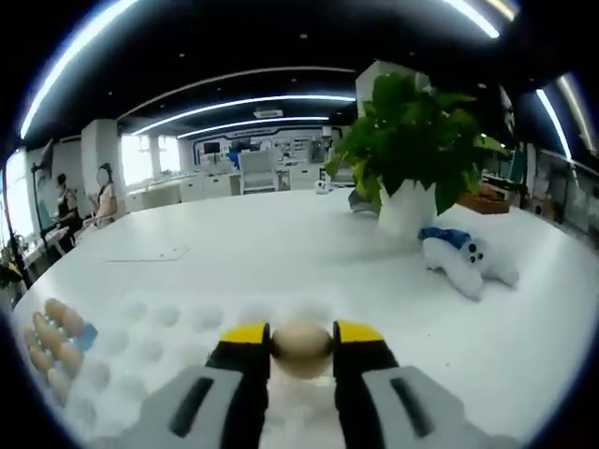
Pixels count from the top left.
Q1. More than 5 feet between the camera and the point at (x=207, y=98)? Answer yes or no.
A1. yes

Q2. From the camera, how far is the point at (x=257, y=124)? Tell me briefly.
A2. 18.0 feet, roughly.

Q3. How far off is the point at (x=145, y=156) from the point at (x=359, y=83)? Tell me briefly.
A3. Looks like 19.1 feet.

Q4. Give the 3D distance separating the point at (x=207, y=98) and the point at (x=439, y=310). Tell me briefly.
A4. Around 17.0 feet.

